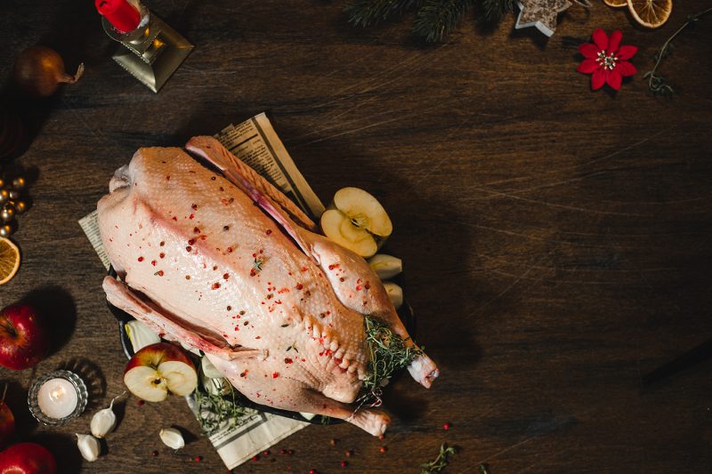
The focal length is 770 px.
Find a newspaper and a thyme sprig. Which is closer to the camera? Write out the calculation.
Newspaper: at (295, 188), depth ≈ 83.7 cm
Thyme sprig: at (383, 359), depth ≈ 73.1 cm
Compare the depths: 73.1 < 83.7
Answer: thyme sprig
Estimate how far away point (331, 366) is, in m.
0.71
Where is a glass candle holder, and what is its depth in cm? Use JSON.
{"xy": [57, 397], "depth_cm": 82.3}
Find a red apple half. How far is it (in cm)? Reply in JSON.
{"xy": [160, 373], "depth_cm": 78.7}
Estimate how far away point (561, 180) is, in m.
0.85
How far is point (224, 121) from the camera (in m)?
0.85
